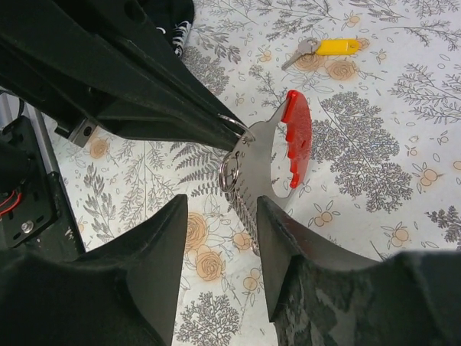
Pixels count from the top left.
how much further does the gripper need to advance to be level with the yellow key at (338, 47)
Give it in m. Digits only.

0.233

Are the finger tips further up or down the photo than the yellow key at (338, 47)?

down

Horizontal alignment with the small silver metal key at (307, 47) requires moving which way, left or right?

right

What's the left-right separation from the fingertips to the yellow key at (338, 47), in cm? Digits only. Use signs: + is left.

-12.9

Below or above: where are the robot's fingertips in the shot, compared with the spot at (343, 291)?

above

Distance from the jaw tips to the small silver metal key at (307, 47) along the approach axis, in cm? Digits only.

24.6

